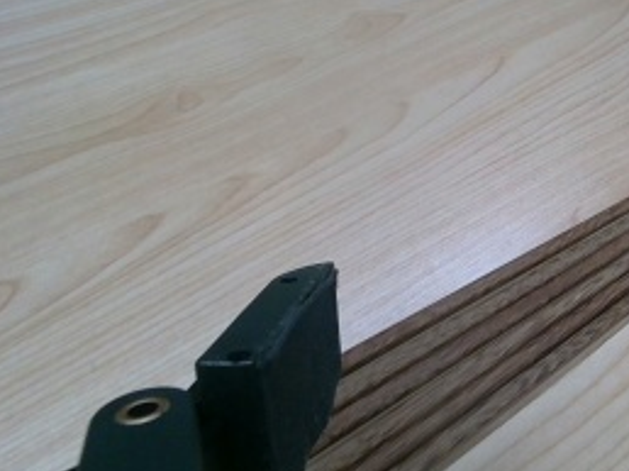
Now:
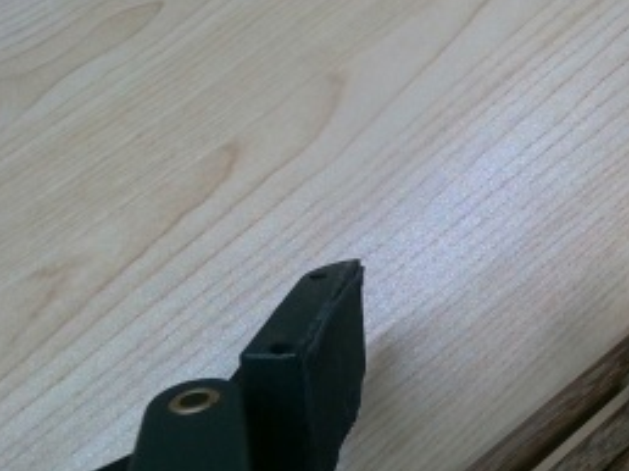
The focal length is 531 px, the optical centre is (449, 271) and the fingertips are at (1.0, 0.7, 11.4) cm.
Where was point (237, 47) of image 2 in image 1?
[346, 84]
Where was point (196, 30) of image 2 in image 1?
[321, 74]
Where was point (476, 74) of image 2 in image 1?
[483, 109]
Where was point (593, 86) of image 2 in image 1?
[548, 121]
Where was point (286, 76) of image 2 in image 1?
[374, 100]
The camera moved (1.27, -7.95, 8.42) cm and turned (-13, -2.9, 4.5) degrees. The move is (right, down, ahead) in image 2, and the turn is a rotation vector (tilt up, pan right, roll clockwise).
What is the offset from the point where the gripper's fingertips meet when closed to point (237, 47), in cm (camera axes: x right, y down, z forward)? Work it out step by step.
Match in image 1: (346, 84)
Lens distortion: small
Corrected for the turn = (346, 84) rotated by (13, 2.9, -4.5) degrees = (343, -54)
Parallax in x = 343 - 237 = 106 px
Pixels from centre = 343 - 449 = -106 px
Depth = (focal length * move right - pixels from centre * move ahead) / parallax = (531 * 1.27 - (-106) * 8.42) / 106 = (674.37 - (-892.52)) / 106 = 1566.89 / 106 = 14.8 cm
Right of the camera = (x - centre x) * depth / focal length = (237 - 449) * 14.8 / 531 = -5.9 cm
Down from the camera = (y - centre y) * depth / focal length = (47 - 271) * 14.8 / 531 = -6.2 cm
From the fingertips = (right, down, depth) - fingertips = (-5.9, -6.2, 14.8) - (1.0, 0.7, 11.4) = (-6.9, -6.9, 3.4) cm
Between the fingers? no
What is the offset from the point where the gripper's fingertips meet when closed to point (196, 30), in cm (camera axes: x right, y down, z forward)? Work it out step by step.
Match in image 1: (321, 74)
Lens distortion: small
Corrected for the turn = (321, 74) rotated by (13, 2.9, -4.5) degrees = (314, -63)
Parallax in x = 314 - 196 = 118 px
Pixels from centre = 314 - 449 = -135 px
Depth = (focal length * move right - pixels from centre * move ahead) / parallax = (531 * 1.27 - (-135) * 8.42) / 118 = (674.37 - (-1136.7)) / 118 = 1811.07 / 118 = 15.3 cm
Right of the camera = (x - centre x) * depth / focal length = (196 - 449) * 15.3 / 531 = -7.3 cm
Down from the camera = (y - centre y) * depth / focal length = (30 - 271) * 15.3 / 531 = -6.9 cm
From the fingertips = (right, down, depth) - fingertips = (-7.3, -6.9, 15.3) - (1.0, 0.7, 11.4) = (-8.3, -7.6, 3.9) cm
Between the fingers? no
